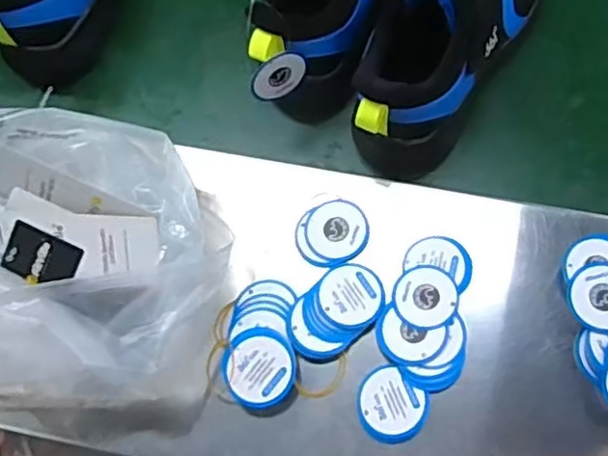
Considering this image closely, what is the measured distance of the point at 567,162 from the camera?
52.1cm

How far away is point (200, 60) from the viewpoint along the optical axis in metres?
0.600

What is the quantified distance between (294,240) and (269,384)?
11.0 cm

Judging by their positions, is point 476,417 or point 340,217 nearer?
point 476,417

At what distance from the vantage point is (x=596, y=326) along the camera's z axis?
42.6cm

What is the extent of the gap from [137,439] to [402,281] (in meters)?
0.219

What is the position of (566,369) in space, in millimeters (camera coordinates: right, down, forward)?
(185, 100, 436)

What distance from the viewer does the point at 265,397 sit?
46.3 cm

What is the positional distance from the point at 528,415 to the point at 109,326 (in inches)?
11.42

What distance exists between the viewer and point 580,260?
441mm

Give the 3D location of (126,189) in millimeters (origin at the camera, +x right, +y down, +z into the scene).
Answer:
(-120, -28, 476)

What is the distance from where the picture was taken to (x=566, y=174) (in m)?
0.518

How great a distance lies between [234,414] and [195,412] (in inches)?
1.26

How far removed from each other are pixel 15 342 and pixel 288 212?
0.203 metres

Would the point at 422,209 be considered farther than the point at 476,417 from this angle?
Yes

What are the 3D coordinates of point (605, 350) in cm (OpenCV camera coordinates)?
(20.6, 8.4, 41.9)

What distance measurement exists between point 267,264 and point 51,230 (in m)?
0.152

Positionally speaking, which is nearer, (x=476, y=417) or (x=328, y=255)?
(x=476, y=417)

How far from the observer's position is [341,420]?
0.461 metres

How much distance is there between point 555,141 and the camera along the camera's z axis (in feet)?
1.726

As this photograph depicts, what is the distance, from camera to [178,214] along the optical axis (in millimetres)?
474
